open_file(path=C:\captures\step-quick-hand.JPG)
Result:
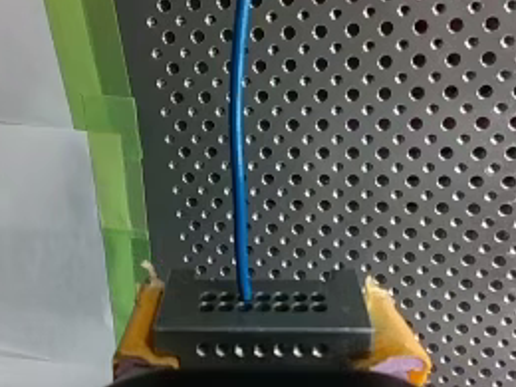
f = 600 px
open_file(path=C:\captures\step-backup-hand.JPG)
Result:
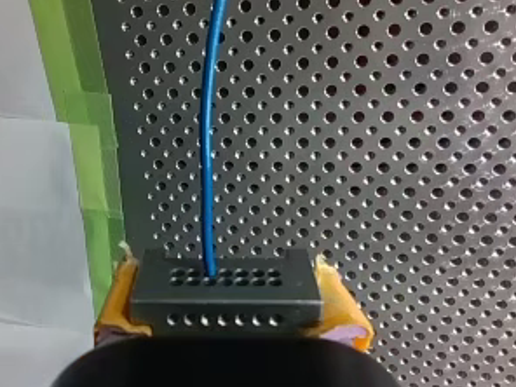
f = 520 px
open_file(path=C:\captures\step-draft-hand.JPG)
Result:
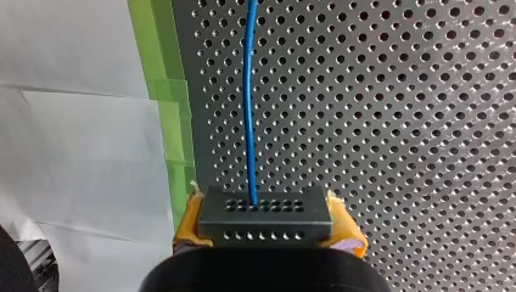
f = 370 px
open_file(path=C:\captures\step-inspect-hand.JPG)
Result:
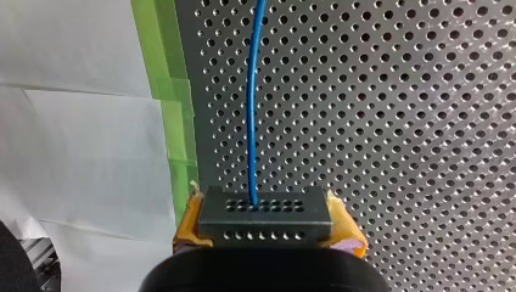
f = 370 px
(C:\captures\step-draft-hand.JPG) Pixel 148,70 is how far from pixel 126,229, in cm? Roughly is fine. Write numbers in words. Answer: twenty-seven centimetres
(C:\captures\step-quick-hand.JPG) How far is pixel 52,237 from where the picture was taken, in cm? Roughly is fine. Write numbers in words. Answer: fifty centimetres
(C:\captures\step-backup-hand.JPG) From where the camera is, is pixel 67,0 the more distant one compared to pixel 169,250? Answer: no
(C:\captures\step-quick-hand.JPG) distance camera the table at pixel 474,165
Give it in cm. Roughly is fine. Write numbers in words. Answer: thirty-nine centimetres
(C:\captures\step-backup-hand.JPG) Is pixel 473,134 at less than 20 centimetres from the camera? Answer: no
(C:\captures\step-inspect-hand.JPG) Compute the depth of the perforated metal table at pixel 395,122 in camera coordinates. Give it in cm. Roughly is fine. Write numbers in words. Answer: thirty-nine centimetres
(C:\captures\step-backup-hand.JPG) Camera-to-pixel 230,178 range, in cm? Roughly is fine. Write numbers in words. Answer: forty-three centimetres
